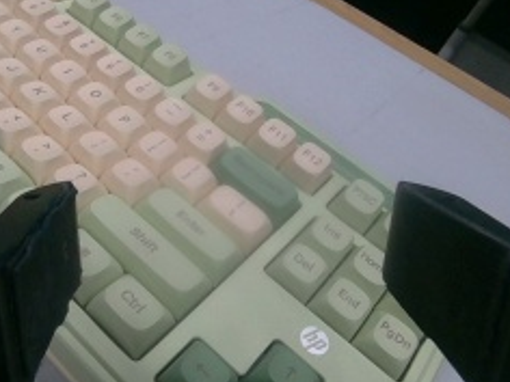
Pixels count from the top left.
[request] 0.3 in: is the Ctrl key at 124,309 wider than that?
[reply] Yes.
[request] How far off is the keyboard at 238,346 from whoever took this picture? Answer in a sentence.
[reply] In this image, the depth of the keyboard at 238,346 is roughly 5.9 in.
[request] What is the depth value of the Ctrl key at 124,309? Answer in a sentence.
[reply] The distance between the lens and the Ctrl key at 124,309 is 5.6 in.
